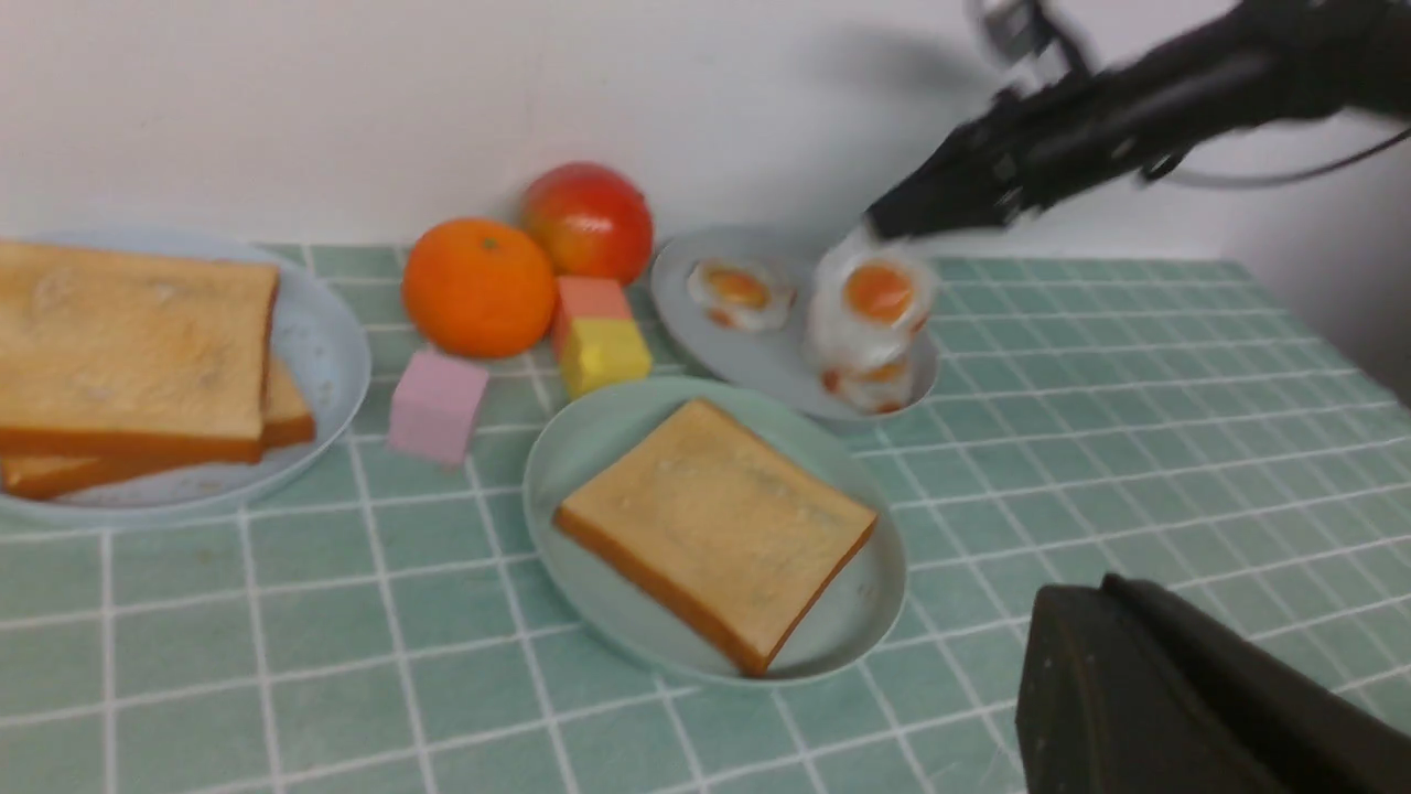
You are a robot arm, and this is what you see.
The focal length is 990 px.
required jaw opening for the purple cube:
1.4 inches
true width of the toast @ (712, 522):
4.5 inches
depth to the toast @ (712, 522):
17.8 inches
